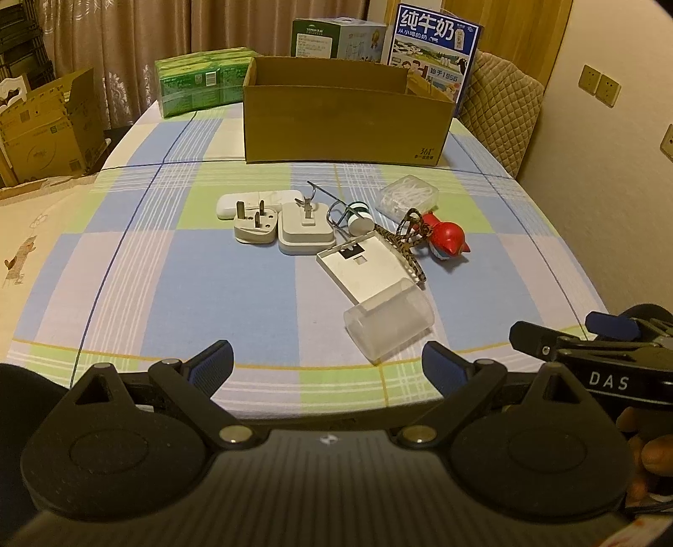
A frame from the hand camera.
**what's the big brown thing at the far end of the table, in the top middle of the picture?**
it's a cardboard box.

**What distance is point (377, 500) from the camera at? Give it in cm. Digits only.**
4.2

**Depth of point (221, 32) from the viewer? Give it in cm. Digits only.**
117.8

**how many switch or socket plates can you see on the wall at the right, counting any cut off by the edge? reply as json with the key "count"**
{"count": 3}

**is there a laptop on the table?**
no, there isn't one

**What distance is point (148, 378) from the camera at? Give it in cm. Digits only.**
8.2

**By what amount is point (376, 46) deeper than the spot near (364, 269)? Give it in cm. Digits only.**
34.5

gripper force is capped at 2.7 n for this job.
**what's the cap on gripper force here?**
the gripper force is capped at 2.7 n.

